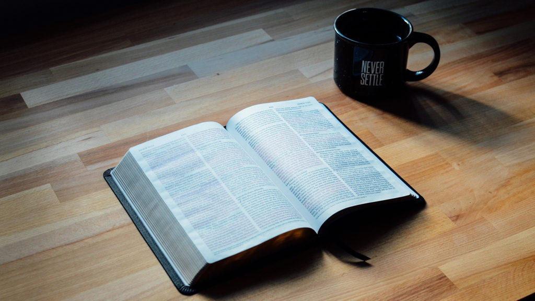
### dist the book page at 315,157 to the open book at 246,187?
~9 cm

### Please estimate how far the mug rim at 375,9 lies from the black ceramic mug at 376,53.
~7 cm

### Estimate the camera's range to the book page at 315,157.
~84 cm

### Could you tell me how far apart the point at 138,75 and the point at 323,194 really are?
~34 cm

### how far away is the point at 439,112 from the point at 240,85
~24 cm

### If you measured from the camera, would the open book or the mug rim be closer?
the open book

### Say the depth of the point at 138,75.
~102 cm

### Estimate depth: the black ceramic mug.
~90 cm

